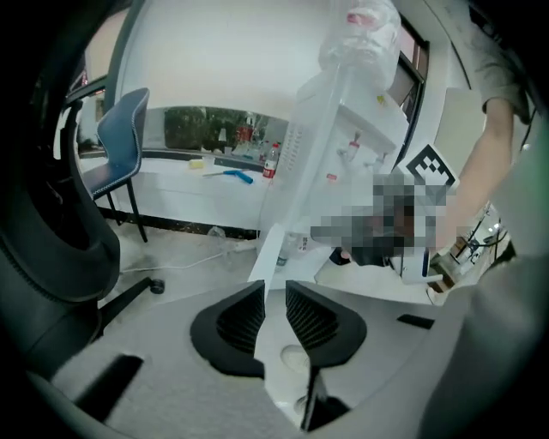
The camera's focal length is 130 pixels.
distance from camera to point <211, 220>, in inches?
29.0 inches.
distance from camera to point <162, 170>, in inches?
21.9 inches.
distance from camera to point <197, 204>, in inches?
26.2 inches.
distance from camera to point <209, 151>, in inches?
34.3 inches.
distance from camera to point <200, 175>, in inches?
23.0 inches.
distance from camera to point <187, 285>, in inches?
19.9 inches.
